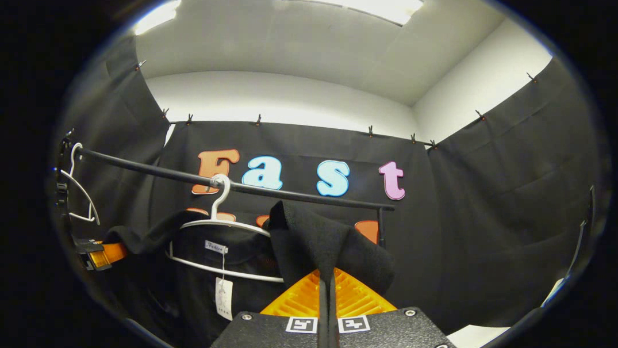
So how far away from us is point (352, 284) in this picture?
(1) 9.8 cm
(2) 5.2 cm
(1) 9.8 cm

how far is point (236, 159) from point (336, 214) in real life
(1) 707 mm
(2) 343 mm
(1) 707 mm

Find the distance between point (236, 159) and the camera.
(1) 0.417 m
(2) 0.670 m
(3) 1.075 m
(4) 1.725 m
(3) 1.075 m

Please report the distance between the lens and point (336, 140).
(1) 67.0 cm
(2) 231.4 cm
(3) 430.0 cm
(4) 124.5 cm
(4) 124.5 cm

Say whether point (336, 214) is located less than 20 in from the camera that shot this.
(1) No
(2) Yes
(1) No

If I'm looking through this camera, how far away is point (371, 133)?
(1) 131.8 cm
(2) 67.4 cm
(1) 131.8 cm

